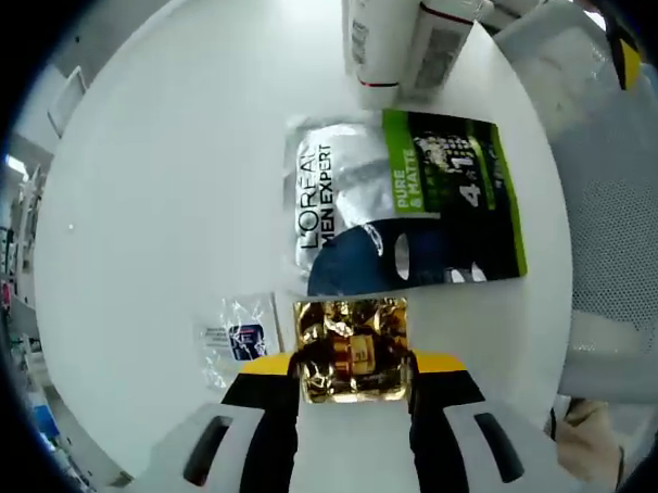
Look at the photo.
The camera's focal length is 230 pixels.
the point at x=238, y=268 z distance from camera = 0.131 m
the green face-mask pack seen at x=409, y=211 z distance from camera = 0.123 m
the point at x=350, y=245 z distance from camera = 0.125 m
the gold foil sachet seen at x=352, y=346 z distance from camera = 0.120 m
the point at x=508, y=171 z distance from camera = 0.124 m
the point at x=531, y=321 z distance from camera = 0.109 m
